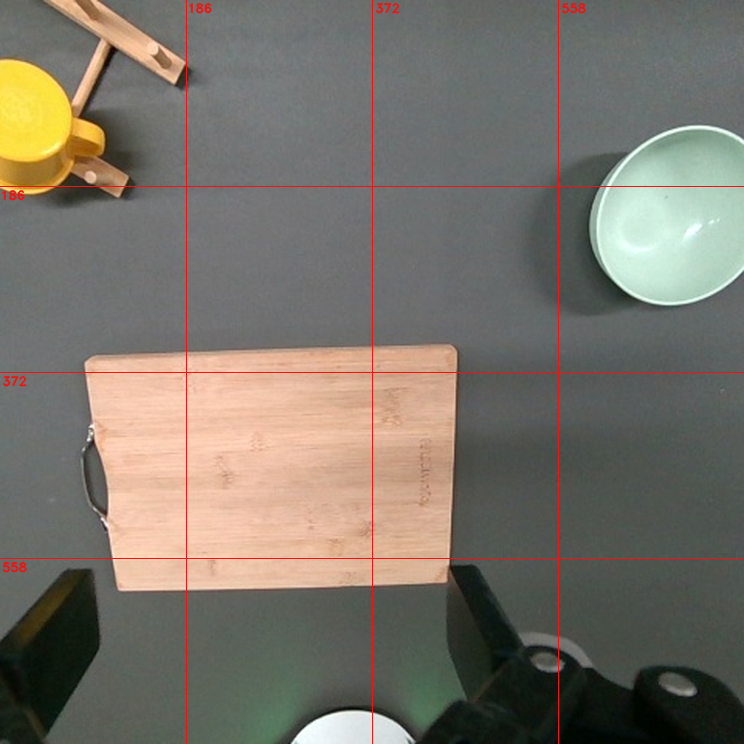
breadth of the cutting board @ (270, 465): 32.7 cm
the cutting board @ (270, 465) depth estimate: 56.1 cm
